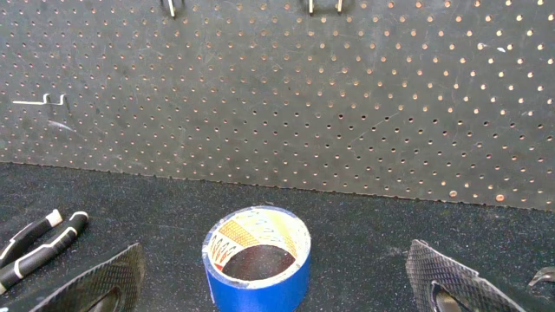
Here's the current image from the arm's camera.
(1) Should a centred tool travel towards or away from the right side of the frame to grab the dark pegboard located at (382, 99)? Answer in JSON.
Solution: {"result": "towards"}
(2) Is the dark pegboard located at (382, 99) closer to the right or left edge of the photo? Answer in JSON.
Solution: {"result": "right"}
